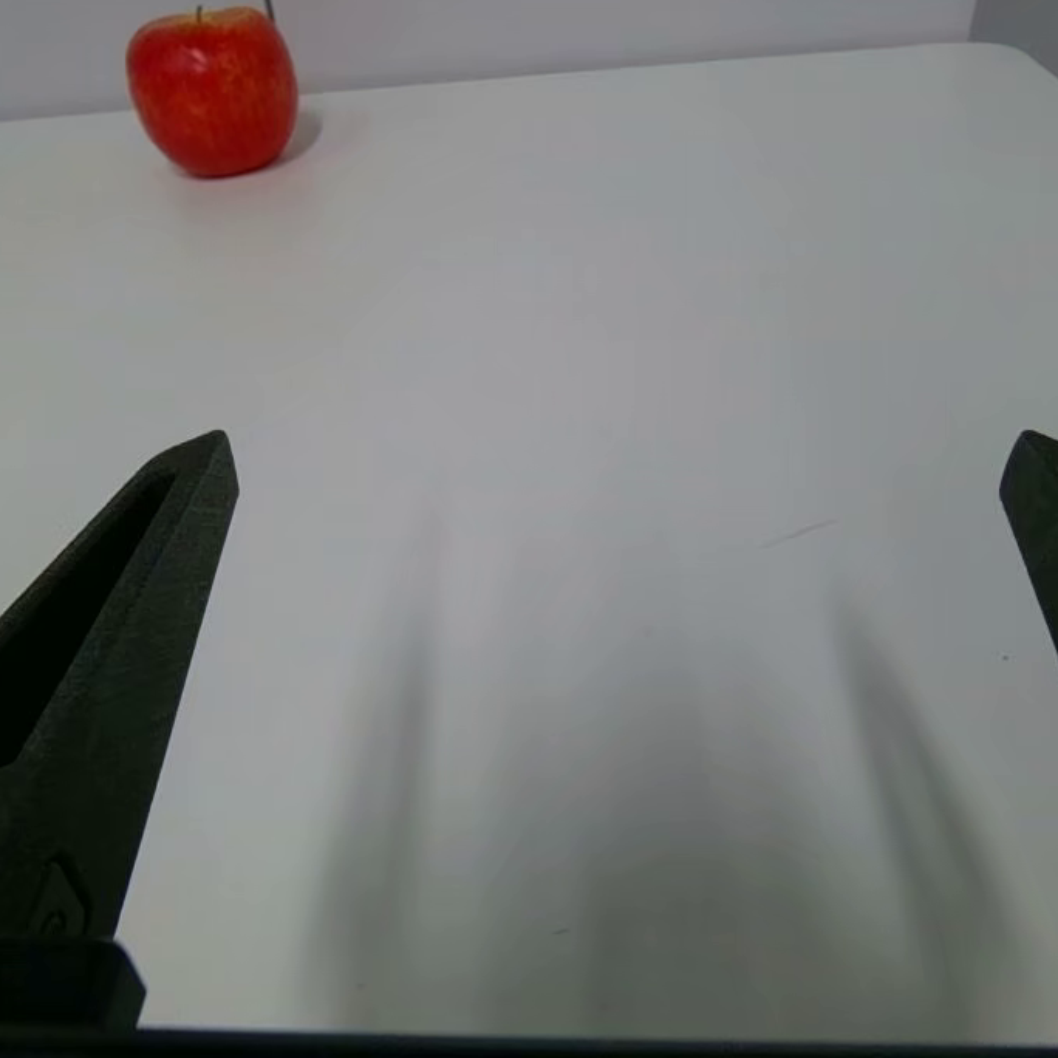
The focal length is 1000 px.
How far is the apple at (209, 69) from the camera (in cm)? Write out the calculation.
True span ≈ 7.3 cm
Endpoints: (195, 12), (234, 173)
Apparent span = √((234 - 195)² + (173 - 12)²) = 166 px
Distance from the camera = focal length × true span / apparent span = 1000 × 7.3 / 166 = 44.0 cm
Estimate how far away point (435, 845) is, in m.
0.189
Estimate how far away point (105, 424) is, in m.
0.322
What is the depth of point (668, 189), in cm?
44.7
